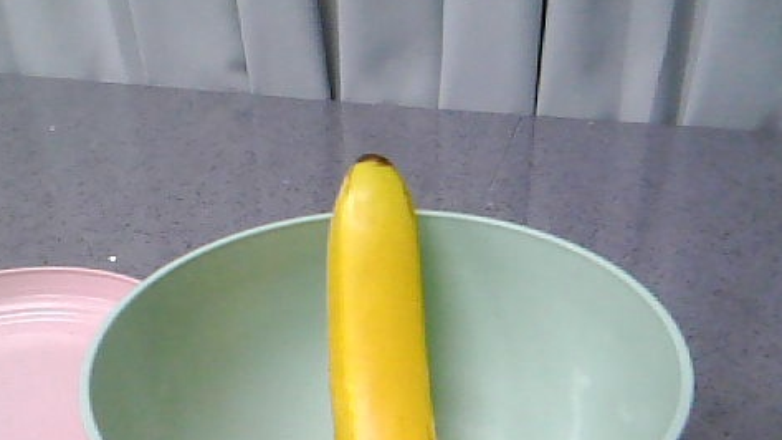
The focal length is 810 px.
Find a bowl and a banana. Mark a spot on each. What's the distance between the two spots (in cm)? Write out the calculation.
Bowl: pixel (562, 374), depth ~ 33.8 cm
Banana: pixel (376, 306), depth ~ 31.9 cm
Offset across the image ~ 8.2 cm
Depth offset = 33.8 - 31.9 = 1.9 cm
Straight-line distance = sqrt(offset across the image**2 + depth offset**2) = sqrt(8.2**2 + 1.9**2) = 8.4 cm
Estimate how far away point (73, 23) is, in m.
0.845
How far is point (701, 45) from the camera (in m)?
0.697
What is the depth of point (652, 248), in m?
0.541
